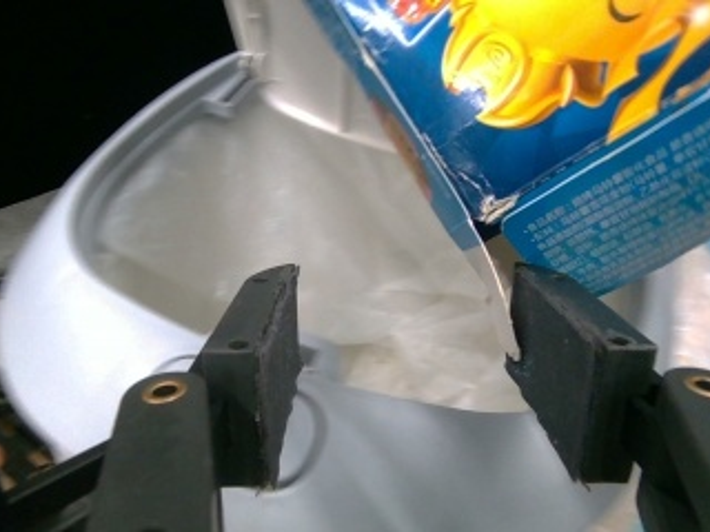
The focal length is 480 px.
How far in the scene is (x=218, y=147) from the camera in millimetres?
211

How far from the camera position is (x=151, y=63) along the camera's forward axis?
1262mm

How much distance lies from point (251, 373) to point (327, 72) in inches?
6.40

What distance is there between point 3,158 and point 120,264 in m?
1.467

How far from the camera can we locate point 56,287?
127 millimetres

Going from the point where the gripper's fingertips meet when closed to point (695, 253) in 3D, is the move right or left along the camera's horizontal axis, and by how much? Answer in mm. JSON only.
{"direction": "right", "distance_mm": 97}

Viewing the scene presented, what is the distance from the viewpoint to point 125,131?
0.174m

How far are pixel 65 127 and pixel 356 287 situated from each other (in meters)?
1.336

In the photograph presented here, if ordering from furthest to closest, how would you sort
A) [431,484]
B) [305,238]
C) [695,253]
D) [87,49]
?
1. [87,49]
2. [305,238]
3. [695,253]
4. [431,484]

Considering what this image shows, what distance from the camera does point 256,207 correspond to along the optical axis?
24.0 cm

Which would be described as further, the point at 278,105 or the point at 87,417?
the point at 278,105

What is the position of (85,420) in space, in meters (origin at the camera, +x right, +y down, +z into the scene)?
(-0.059, 0.034, 0.106)

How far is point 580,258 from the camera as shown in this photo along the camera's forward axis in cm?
9.3

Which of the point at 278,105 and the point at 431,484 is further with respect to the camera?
the point at 278,105

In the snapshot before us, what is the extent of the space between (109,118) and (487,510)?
4.914ft

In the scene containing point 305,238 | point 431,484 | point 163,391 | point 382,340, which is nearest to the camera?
point 163,391

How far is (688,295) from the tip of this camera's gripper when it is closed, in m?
0.091

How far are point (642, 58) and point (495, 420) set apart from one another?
3.00 inches

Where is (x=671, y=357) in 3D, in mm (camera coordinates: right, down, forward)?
(79, 23, 119)

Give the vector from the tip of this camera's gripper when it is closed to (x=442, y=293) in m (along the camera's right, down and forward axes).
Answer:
(0.042, 0.010, 0.175)

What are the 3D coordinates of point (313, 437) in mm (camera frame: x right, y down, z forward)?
(-8, 35, 100)

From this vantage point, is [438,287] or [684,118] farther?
[438,287]

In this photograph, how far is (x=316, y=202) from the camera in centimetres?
26.2

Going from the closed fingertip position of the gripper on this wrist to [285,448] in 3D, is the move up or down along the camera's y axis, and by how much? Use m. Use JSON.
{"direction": "down", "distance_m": 0.031}

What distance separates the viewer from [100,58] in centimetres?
120.5

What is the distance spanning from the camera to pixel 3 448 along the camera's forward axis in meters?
0.277

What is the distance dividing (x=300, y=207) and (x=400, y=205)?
5.4 centimetres
